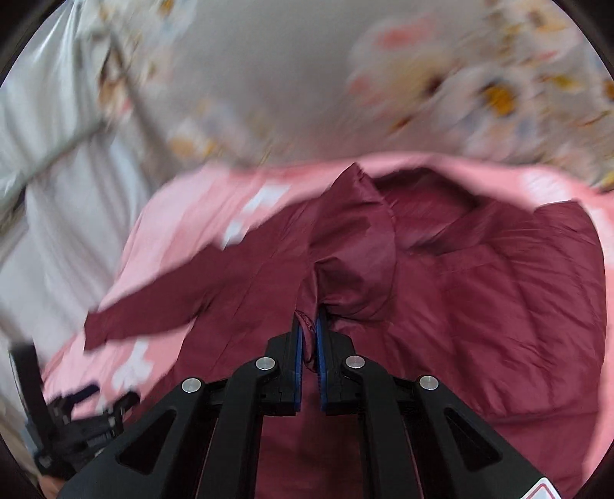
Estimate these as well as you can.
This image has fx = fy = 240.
Tell me by how much the blanket near (184, 215) is farther from the camera than the surface at (295, 344). Measure in cm. 40.2 centimetres
Depth estimate for the surface at (440, 237), please. Measure in cm. 21.1 centimetres
For this image, determine the depth of the surface at (310, 193). Measure in cm. 43.9 centimetres
What's the range from the camera to the surface at (340, 64)? Measure in cm. 27.1 centimetres
At what distance from the camera does the surface at (138, 136) appear? Measure in cm. 46.9 centimetres
Looking at this photo, is the surface at (106, 258) or the surface at (251, 111) farther from where the picture was taken? the surface at (106, 258)
Could you tell me how far apart the blanket near (184, 215) and the surface at (251, 111) really are? Measure in cm. 27.3 centimetres
Estimate, in the real 3D scene, the distance from the surface at (138, 136) to the surface at (340, 64). Measure in cm. 56.0 centimetres
